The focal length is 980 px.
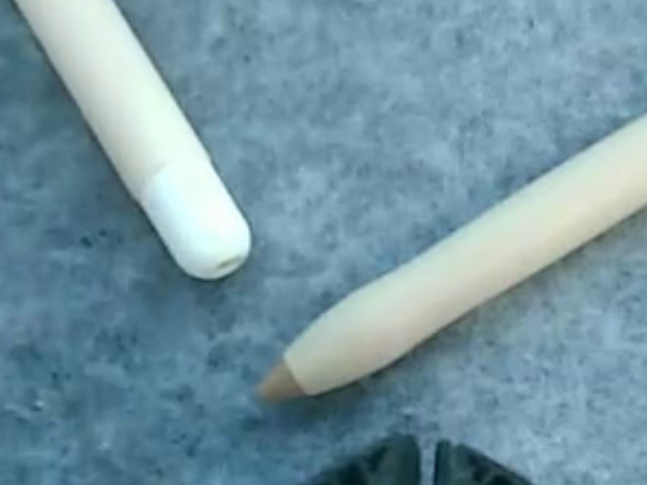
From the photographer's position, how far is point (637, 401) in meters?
0.13

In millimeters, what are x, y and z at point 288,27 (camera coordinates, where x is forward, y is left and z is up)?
(154, 5, 33)

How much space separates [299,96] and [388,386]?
4.6 centimetres

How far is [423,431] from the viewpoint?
0.457 ft

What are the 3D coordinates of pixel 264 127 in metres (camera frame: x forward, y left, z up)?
(0.151, 0.009, 0.017)

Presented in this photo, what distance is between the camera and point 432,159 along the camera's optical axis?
146 mm

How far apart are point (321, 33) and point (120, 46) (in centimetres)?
2.9

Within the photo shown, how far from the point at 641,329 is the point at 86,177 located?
0.09 metres

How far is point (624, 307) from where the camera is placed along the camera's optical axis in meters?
0.14

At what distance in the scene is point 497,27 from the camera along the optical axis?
148 millimetres

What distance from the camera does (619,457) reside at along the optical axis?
0.13m

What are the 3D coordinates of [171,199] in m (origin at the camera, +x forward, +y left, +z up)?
(0.145, 0.021, 0.006)

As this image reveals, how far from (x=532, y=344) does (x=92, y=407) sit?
0.06m

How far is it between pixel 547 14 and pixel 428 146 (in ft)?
0.09

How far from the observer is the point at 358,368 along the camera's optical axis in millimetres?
135

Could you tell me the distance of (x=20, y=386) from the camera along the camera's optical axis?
0.15 meters

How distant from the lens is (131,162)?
14.7 cm

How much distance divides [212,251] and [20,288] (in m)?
0.03
